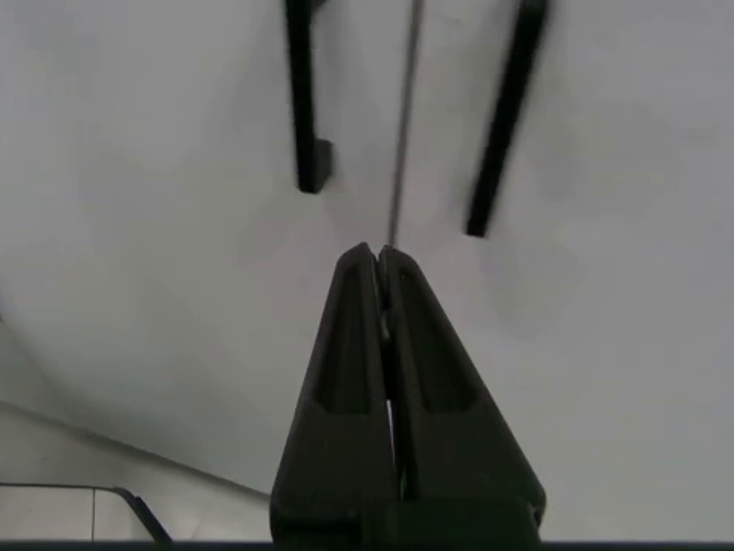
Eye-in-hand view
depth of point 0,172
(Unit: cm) 32 centimeters
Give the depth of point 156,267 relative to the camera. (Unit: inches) 13 inches
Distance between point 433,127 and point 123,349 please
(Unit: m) 0.37 meters
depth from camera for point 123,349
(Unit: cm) 44 centimeters
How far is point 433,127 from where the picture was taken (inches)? 9 inches
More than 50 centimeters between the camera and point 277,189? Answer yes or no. No
